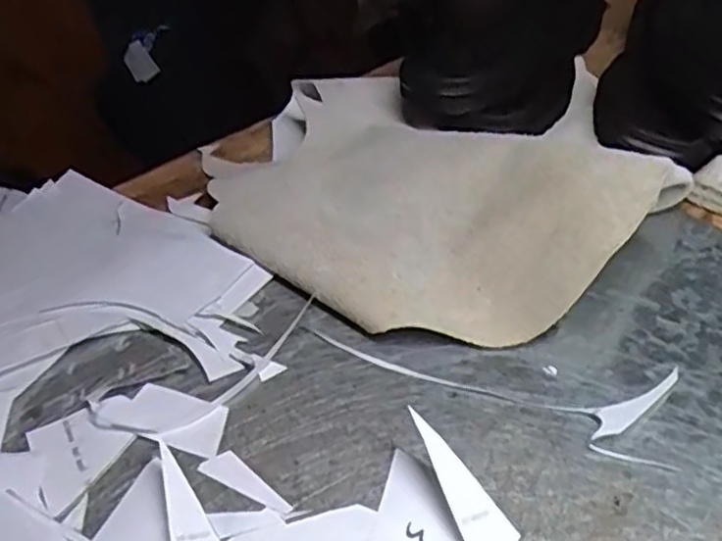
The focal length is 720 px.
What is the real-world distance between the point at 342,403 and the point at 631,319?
18.3 centimetres

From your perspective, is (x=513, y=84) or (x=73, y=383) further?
(x=513, y=84)

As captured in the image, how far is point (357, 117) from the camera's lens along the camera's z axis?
586 mm

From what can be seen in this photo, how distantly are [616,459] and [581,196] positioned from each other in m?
0.17

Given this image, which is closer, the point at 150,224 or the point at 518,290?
the point at 518,290

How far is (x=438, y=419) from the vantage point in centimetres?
38.0

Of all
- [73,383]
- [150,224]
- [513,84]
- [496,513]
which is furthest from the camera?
[513,84]

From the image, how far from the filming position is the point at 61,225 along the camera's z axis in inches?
20.18

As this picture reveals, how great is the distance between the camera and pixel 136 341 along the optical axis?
0.43 meters

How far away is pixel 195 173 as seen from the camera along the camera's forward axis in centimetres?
57.4

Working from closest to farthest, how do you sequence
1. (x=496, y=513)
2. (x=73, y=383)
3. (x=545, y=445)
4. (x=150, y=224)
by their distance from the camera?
(x=496, y=513), (x=545, y=445), (x=73, y=383), (x=150, y=224)

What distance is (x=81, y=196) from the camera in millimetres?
545

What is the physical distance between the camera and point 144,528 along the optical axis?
0.34m

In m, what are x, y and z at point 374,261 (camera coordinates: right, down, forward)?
(0.009, -0.006, 0.465)

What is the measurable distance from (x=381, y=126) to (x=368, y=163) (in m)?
0.04

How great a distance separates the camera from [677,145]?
535 mm

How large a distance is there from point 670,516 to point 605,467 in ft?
0.12

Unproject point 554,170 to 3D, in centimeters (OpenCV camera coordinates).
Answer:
(12.8, -6.6, 47.8)

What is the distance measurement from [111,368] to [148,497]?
0.10 m

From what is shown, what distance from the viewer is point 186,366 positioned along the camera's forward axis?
0.42 m

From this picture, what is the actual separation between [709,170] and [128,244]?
0.43 metres

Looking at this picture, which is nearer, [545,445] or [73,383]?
[545,445]

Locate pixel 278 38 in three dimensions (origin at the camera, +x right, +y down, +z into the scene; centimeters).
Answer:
(-15.9, -44.5, 138.9)
